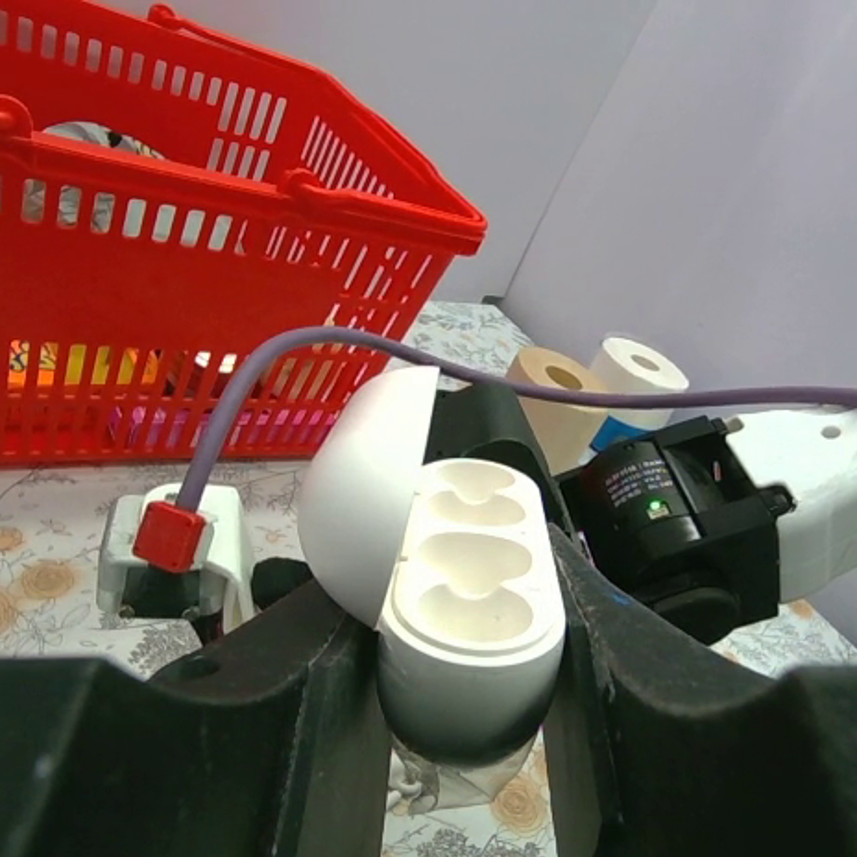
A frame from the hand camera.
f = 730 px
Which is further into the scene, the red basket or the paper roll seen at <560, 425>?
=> The paper roll.
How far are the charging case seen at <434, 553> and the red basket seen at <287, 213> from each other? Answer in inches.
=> 14.0 in.
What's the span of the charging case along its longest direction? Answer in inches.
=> 2.2 in.
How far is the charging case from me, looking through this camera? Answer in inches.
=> 4.0 in.
